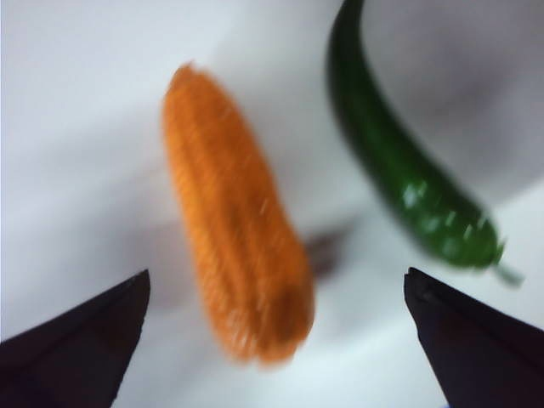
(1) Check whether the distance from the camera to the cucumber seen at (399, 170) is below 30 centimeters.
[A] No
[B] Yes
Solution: [B]
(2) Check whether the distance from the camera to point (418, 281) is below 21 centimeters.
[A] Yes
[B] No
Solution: [A]
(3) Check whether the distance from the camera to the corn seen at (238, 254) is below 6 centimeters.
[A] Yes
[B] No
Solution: [B]
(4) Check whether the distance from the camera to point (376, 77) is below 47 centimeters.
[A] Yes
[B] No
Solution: [A]
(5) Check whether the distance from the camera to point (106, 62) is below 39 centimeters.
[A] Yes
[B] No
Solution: [A]
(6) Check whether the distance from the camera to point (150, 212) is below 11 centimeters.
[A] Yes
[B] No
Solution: [B]
